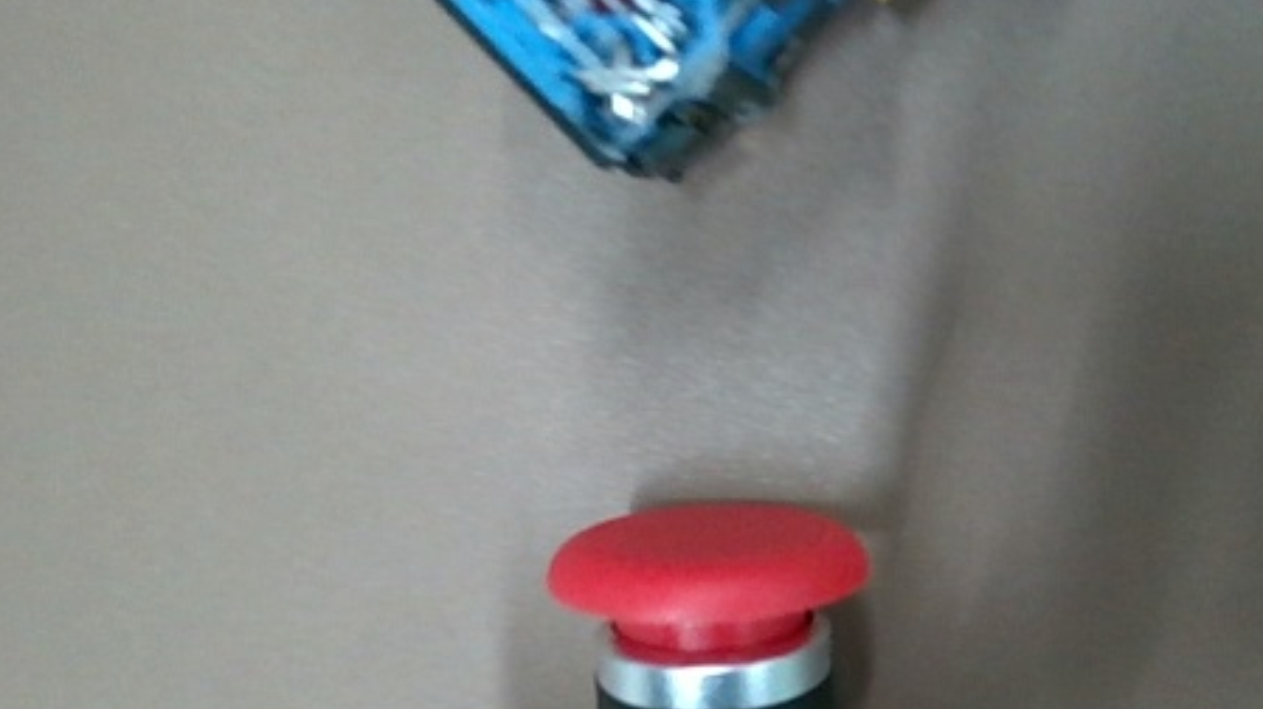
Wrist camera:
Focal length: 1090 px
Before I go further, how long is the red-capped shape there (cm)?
It comes to about 3.8 cm.
